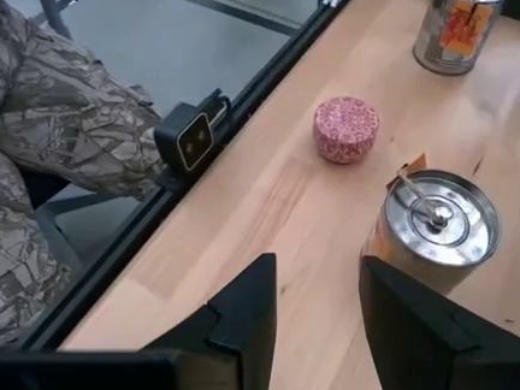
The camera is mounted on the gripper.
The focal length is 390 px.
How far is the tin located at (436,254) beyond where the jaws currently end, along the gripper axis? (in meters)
~0.121 meters.
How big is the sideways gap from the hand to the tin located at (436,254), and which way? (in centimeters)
8.2 centimeters to the right.
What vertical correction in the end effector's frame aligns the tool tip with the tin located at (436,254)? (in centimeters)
5.6 centimeters down.
